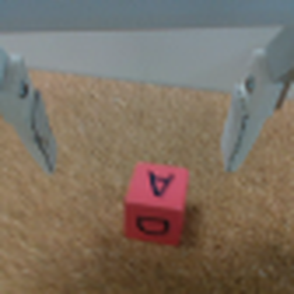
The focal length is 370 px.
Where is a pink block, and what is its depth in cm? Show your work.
Pixel: (155, 204)
Opposite edges: (151, 239), (159, 165)
Size in pixels = √((159 - 151)² + (239 - 165)²) = 74 px
Physical size ≈ 4.4 cm
Distance from the camera = focal length · physical size / size in pixels = 370 · 4.4 / 74 = 22.0 cm
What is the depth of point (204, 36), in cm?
37.0
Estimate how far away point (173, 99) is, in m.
0.349
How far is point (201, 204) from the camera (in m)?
0.253
